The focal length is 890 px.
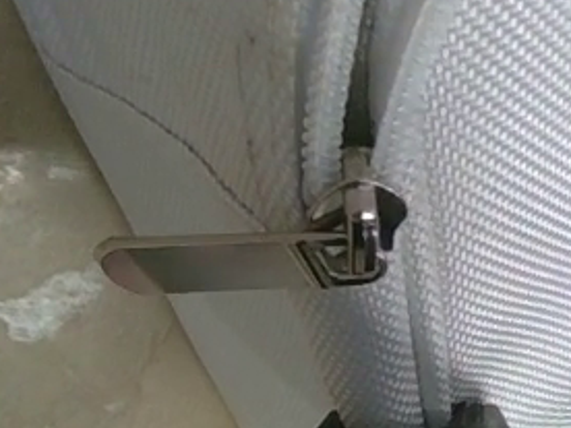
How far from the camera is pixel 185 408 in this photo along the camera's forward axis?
0.731 feet

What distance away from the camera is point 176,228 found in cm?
15.8

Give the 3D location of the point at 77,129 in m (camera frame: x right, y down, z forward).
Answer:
(-0.037, -0.015, 0.175)

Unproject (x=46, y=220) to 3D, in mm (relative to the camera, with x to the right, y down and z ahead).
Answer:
(-43, 2, 179)

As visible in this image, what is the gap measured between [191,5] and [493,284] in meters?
0.056

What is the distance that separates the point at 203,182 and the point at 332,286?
0.033 m

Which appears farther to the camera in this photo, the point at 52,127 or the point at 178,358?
the point at 178,358

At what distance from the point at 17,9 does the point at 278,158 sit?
0.219 ft

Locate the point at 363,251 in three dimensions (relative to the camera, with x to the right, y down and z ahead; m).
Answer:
(0.010, 0.005, 0.110)

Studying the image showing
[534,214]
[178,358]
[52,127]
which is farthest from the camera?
[178,358]

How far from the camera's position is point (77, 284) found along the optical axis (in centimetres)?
19.0

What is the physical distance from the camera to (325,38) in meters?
0.103

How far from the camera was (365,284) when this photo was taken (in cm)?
11.3

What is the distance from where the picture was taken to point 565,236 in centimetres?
13.0

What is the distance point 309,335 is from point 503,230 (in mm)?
32

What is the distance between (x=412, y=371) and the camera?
0.414 ft

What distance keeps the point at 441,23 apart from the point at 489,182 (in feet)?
0.083

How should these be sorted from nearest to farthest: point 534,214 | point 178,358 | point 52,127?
point 534,214
point 52,127
point 178,358

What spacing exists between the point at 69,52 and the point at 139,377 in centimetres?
8.2

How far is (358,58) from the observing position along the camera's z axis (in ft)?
0.344

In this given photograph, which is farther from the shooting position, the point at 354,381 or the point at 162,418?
the point at 162,418

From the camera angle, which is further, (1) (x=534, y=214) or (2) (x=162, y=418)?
(2) (x=162, y=418)

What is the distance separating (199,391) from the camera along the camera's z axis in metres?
0.223
